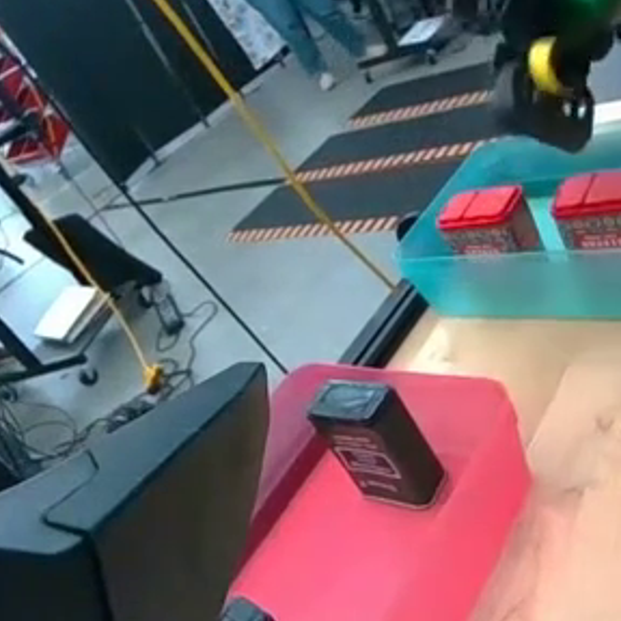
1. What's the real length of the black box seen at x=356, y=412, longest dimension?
9.4 centimetres
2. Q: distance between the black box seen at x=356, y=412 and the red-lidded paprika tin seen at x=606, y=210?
22.1 centimetres
